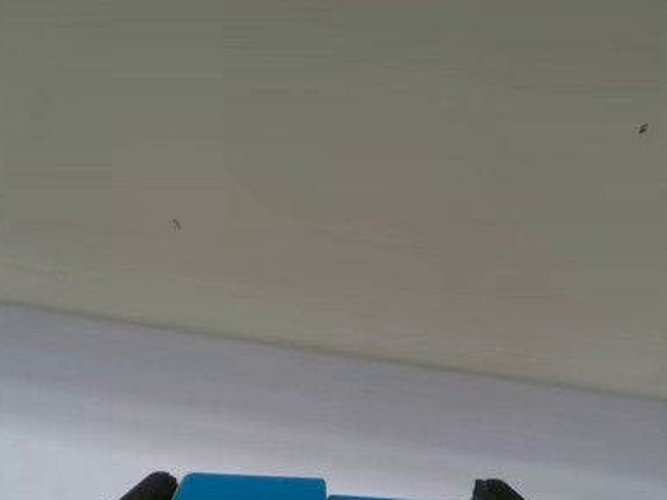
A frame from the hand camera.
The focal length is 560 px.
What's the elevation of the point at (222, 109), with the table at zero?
93 mm
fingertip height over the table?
58 mm
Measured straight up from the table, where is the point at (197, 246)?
43 mm
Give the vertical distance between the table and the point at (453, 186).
78 mm
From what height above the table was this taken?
135 mm
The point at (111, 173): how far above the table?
66 mm
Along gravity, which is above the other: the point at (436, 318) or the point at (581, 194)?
the point at (581, 194)
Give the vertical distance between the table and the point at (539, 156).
92 mm
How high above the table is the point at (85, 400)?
0 mm
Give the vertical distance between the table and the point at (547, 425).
0 mm
